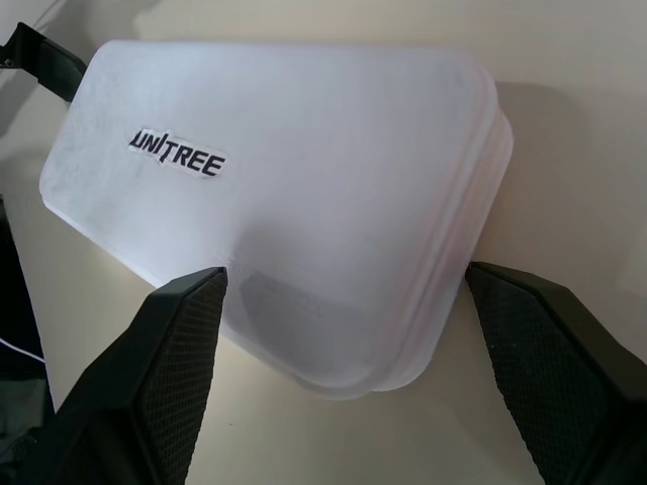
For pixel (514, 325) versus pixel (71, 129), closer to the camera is pixel (514, 325).
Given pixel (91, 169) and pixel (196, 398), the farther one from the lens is pixel (91, 169).
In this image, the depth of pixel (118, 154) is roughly 0.16m.
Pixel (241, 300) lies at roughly 0.10m from the camera.
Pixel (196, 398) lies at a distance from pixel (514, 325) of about 0.06m.
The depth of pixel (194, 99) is 0.14m.
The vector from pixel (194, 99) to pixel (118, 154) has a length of 0.04m.
